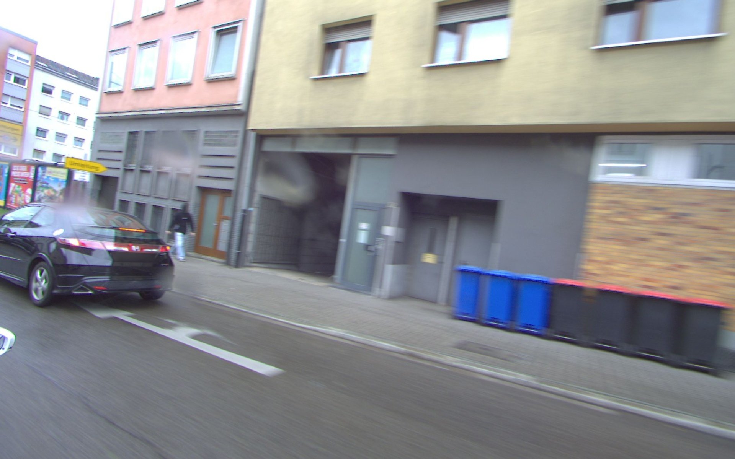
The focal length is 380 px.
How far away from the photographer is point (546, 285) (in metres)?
6.71

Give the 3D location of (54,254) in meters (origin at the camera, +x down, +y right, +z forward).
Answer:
(0.20, -4.24, 5.10)

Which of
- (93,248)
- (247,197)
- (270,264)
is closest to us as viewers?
(93,248)

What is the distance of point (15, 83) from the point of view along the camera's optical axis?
46.3 m

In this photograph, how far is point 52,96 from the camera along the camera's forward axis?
49750 millimetres

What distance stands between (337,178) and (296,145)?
13.8 feet

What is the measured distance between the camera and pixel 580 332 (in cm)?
641

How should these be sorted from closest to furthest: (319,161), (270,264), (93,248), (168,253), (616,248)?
(93,248), (168,253), (616,248), (270,264), (319,161)

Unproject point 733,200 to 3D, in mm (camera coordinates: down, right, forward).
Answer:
(-606, 5778, 5986)

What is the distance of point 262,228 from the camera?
40.1ft

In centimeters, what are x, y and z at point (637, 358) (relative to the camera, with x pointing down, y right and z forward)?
(185, 436, 612)

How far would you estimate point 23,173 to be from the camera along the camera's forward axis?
21.0 metres

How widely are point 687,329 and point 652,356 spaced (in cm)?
64

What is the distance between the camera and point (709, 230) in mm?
6102

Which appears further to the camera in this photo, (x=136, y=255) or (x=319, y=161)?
(x=319, y=161)

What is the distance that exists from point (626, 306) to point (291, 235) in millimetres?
10134

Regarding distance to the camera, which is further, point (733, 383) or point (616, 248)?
point (616, 248)

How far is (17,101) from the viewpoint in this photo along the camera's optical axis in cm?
4655

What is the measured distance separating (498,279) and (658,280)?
258 centimetres

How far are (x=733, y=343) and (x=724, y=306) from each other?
0.85m

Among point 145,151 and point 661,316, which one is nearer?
point 661,316

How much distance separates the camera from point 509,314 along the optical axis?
23.0 feet

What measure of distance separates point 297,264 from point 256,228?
237 cm
